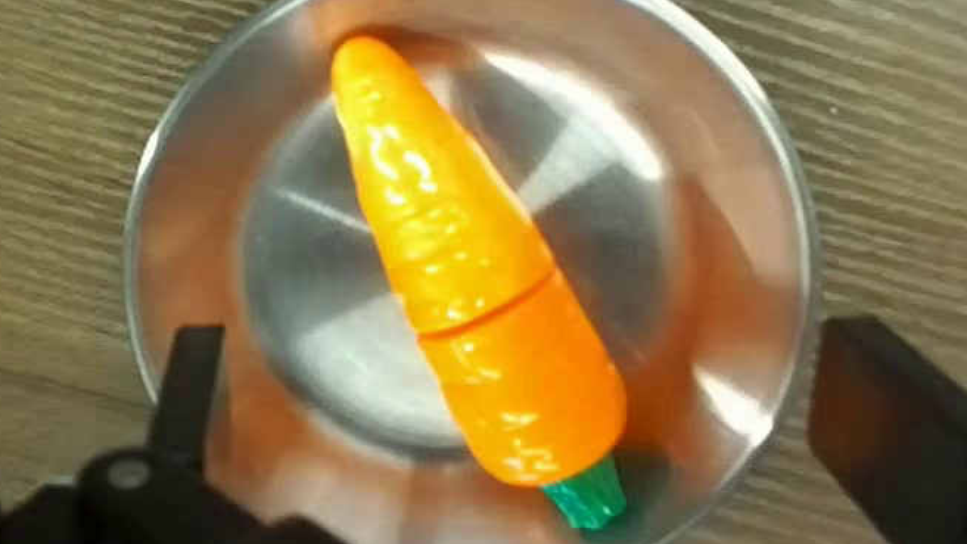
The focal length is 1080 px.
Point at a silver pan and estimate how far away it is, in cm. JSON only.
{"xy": [616, 109], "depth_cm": 22.8}
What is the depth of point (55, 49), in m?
0.240
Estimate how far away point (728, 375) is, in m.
0.224
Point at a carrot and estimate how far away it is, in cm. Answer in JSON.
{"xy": [498, 320], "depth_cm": 21.0}
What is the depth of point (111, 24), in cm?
23.7
